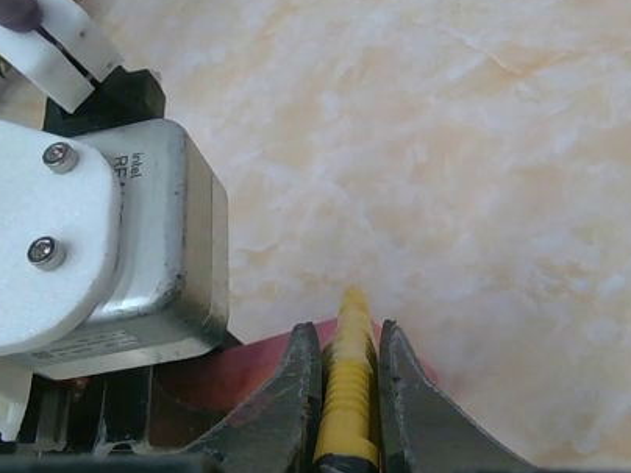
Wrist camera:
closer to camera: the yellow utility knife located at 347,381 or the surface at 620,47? The yellow utility knife located at 347,381 is the nearer one.
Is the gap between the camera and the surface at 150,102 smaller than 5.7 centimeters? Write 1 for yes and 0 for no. 0
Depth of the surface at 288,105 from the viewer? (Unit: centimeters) Somewhere near 41.0 centimeters.
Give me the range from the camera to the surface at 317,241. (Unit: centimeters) Its depth is about 34.4 centimeters.
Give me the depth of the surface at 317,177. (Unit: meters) It's 0.367 meters away.
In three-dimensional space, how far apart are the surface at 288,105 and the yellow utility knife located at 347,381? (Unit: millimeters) That's roughly 320 millimeters.
